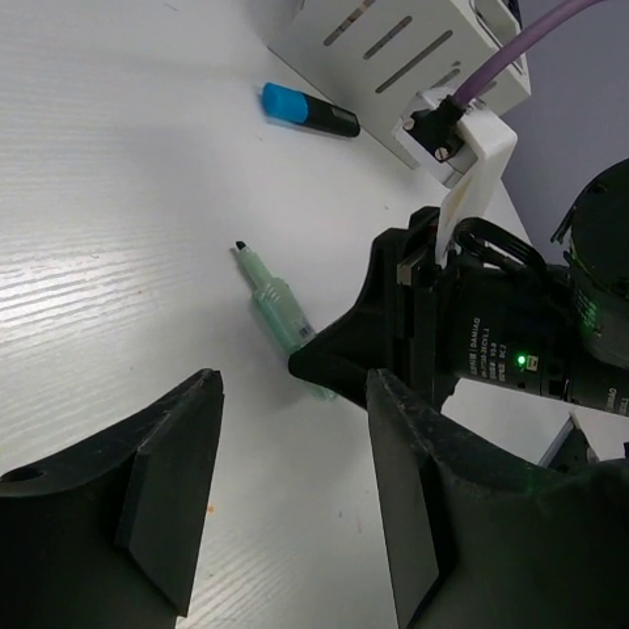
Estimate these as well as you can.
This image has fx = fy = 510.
Is the blue-capped highlighter at (285, 104) sitting left or right of the fingertips?
Answer:
left
Quick check: fingertips to the pale green pen at (275, 302), along the approach axis, how far?
Answer:
13 centimeters
Still short of the blue-capped highlighter at (285, 104) after the jaws advance 64 centimeters straight ahead? Yes or no?
Answer:
no
